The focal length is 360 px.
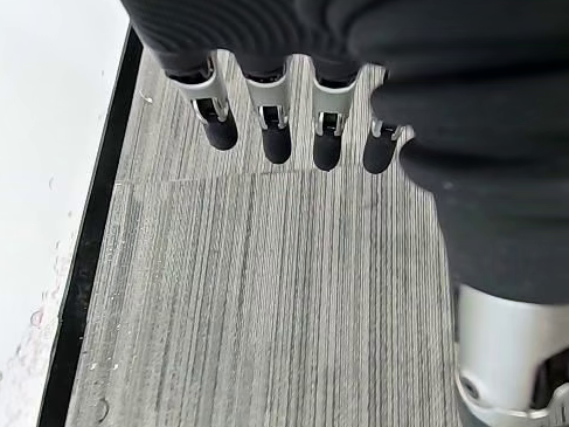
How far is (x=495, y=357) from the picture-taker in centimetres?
7.1

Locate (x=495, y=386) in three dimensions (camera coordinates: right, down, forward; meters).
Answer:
(0.045, 0.037, 0.074)

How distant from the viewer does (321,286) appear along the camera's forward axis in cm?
54.2

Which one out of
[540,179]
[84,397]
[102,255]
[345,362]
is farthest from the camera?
[102,255]

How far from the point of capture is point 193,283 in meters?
0.62

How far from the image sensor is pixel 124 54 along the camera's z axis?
0.83 metres

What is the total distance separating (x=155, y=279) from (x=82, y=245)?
0.15 m

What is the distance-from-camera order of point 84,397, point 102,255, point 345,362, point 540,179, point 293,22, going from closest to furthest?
point 540,179 < point 293,22 < point 345,362 < point 84,397 < point 102,255

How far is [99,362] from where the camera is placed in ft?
2.04

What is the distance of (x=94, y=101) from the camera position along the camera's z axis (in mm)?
744

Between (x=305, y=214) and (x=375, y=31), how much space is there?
1.775 feet

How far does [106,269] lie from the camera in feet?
2.28

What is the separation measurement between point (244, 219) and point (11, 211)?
351 millimetres

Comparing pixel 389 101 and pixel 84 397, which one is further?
pixel 84 397

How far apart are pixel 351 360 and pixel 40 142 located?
0.60 meters

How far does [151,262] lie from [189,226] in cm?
9.5

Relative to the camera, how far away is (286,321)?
53.9cm

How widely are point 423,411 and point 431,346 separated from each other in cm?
8.0

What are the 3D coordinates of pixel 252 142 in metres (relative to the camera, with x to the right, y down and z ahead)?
(-0.057, -0.130, 0.694)

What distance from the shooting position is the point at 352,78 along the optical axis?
133mm

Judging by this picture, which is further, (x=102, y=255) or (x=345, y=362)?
(x=102, y=255)

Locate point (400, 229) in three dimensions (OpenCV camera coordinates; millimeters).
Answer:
(171, 24, 534)

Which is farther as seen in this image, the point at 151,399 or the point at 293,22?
the point at 151,399
